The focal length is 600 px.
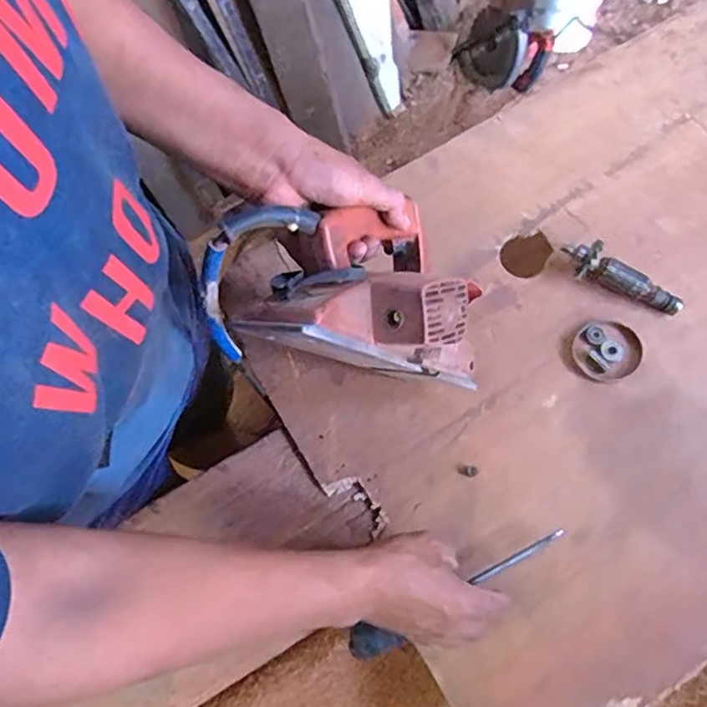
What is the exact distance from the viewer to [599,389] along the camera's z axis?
0.67 metres

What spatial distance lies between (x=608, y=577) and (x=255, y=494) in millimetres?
380

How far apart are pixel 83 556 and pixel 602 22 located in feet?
6.41

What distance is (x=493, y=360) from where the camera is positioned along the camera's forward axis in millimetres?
685

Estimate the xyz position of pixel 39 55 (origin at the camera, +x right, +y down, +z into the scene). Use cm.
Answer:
(-14.3, -13.6, 27.4)

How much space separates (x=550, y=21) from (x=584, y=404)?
1.38 meters

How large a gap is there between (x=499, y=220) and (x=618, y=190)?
0.16 metres

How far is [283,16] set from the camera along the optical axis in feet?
4.17

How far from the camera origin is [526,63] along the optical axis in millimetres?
1584

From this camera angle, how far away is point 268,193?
457mm

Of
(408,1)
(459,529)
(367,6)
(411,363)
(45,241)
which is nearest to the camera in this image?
(45,241)

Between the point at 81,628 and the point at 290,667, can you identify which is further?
the point at 290,667

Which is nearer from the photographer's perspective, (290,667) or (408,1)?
(290,667)

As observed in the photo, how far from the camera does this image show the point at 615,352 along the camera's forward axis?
671mm

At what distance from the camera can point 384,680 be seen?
0.67 meters

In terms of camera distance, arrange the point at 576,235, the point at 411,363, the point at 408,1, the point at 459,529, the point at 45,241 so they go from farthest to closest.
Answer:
the point at 408,1, the point at 576,235, the point at 459,529, the point at 411,363, the point at 45,241

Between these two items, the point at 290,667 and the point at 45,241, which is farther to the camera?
the point at 290,667

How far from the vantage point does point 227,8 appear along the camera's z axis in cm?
123.5

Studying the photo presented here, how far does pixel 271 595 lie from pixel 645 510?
43.1cm

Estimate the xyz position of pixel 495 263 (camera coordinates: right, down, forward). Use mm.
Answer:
(171, -108, 724)

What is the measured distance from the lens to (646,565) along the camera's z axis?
616 mm

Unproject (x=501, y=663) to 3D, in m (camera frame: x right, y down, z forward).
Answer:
(0.147, 0.309, 0.597)

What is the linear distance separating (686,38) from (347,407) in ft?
2.24
